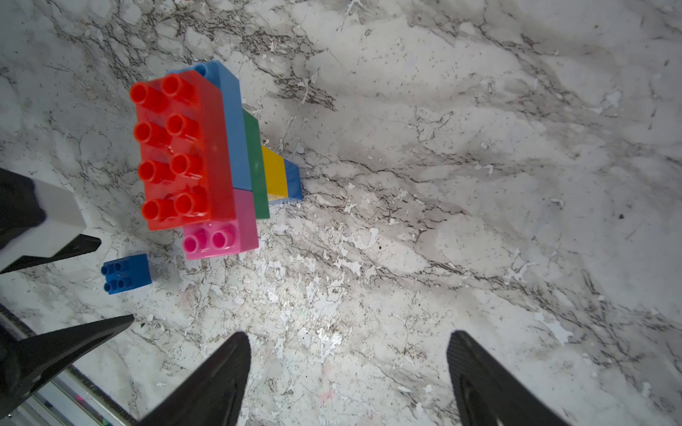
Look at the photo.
Would lifting the blue base brick located at [126, 271] straight up in the picture leave it on the left side of the image?

Yes.

Would a stick that only spans the distance from the camera to the pink brick located at [214, 238] be long enough to touch the blue base brick located at [126, 271] from the camera?

No.

Going by the picture, should the blue base brick located at [126, 271] be shifted left or right to make it less off-centre?

Right.

